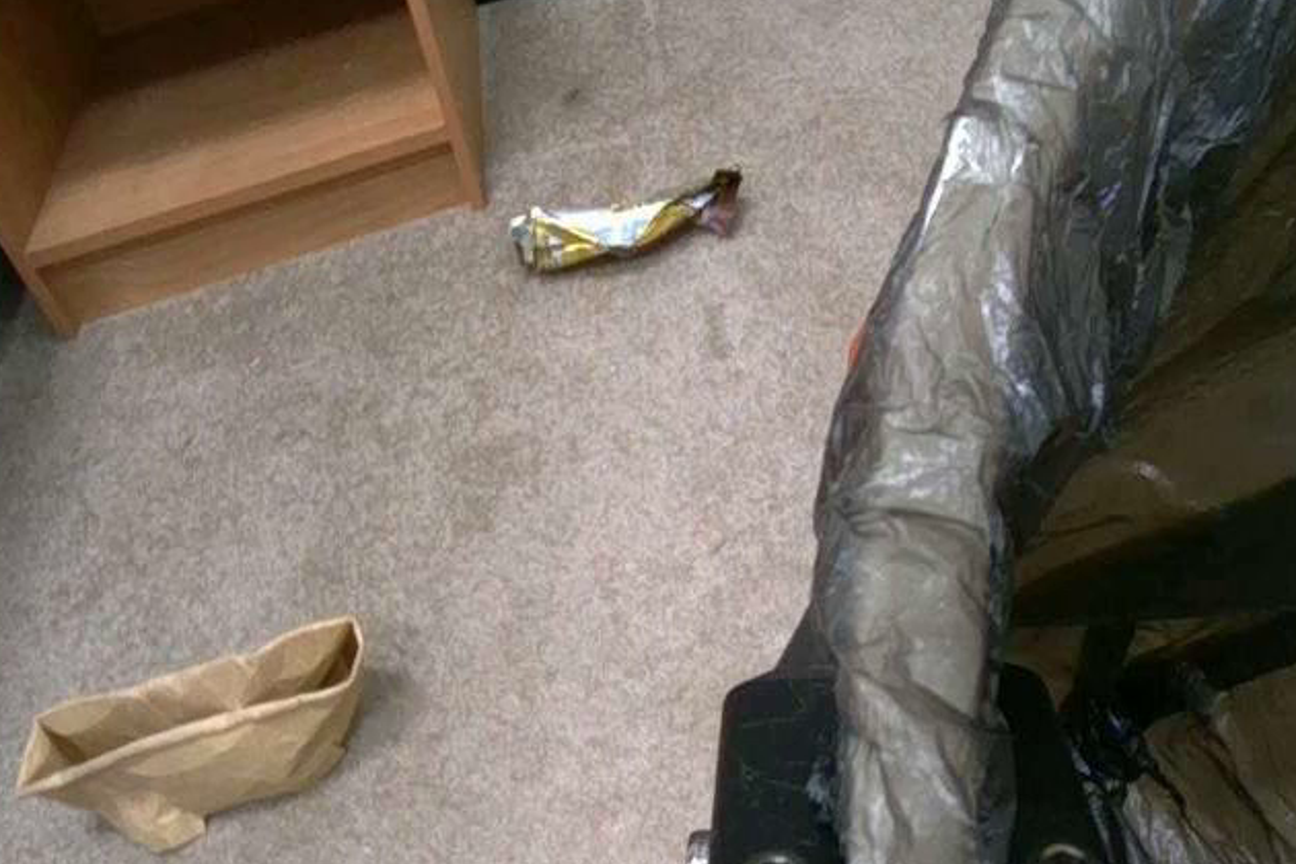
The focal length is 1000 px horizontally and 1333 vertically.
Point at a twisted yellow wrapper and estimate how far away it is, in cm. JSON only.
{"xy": [616, 221], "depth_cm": 91.6}
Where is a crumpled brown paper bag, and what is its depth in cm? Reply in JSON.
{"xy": [208, 731], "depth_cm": 63.6}
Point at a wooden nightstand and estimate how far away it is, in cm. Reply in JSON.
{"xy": [196, 73], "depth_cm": 104.7}
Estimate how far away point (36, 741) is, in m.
0.642
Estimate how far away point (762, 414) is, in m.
0.801
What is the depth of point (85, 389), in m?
0.920
